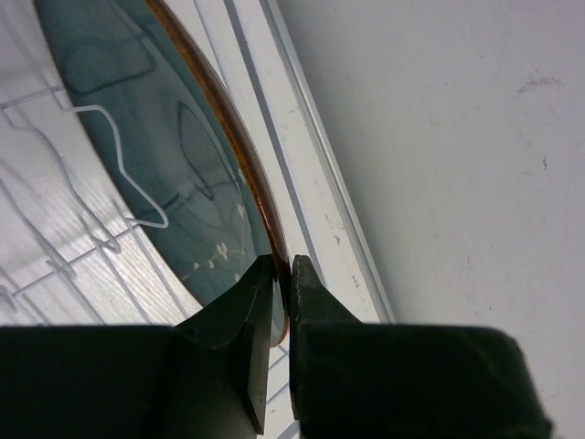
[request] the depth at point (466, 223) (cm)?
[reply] 38.0 centimeters from the camera.
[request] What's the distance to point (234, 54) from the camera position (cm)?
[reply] About 31.2 centimeters.
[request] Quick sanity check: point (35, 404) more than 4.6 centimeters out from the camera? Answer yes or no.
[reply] No
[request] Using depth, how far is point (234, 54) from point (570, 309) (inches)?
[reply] Just about 16.1 inches.
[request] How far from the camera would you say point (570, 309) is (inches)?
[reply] Depth: 14.0 inches.
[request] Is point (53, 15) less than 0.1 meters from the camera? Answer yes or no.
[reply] No
